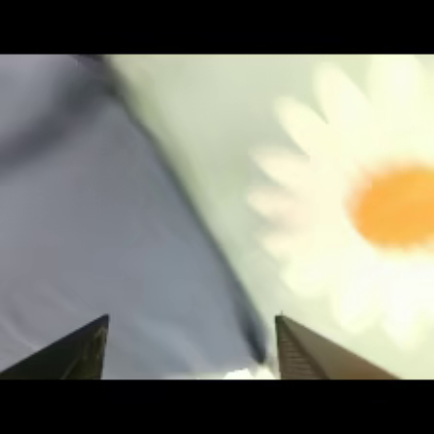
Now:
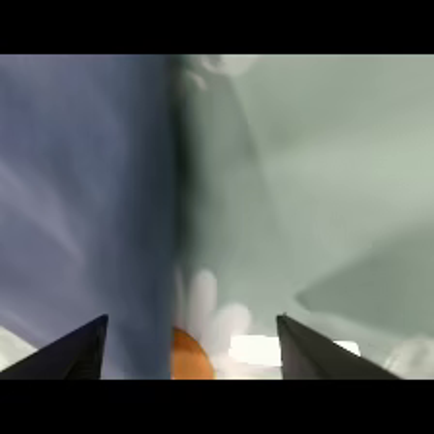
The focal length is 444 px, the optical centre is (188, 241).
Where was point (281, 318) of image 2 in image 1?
on the gripper
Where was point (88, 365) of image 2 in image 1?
on the gripper
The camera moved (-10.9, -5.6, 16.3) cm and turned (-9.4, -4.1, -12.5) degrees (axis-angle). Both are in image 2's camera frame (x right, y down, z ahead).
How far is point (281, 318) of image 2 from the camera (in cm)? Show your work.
Same point in image 1: it moves with the camera, so can't triangulate
Estimated depth ≈ 18.7 cm
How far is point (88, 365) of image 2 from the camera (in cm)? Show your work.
Same point in image 1: it moves with the camera, so can't triangulate
Estimated depth ≈ 16.7 cm
